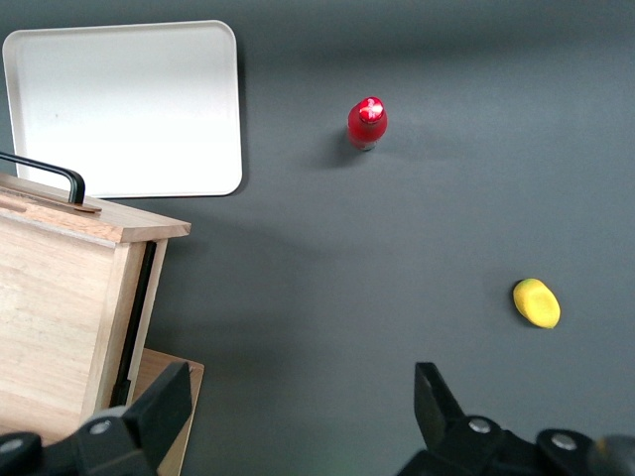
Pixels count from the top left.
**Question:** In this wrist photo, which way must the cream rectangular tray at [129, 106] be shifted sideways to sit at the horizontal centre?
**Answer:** Right.

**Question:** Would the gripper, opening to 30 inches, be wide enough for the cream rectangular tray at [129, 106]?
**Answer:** Yes.

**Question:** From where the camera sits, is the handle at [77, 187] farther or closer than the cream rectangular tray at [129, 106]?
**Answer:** Closer.

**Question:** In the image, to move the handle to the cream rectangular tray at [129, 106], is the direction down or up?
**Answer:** Up.

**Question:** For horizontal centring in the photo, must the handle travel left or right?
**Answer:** Right.

